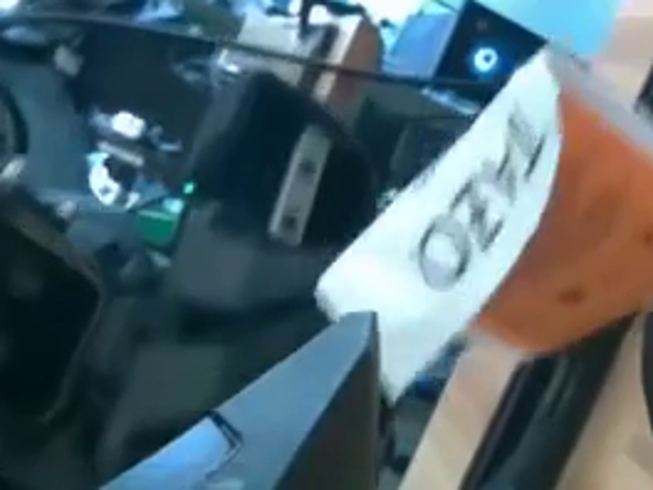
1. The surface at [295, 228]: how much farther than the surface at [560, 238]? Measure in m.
0.090m
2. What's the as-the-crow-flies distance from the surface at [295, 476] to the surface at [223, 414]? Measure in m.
0.012m
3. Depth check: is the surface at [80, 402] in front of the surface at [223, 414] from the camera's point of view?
no
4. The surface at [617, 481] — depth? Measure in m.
0.462m
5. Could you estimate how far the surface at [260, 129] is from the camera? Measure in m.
0.246m
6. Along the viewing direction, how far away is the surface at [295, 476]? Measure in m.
0.068m
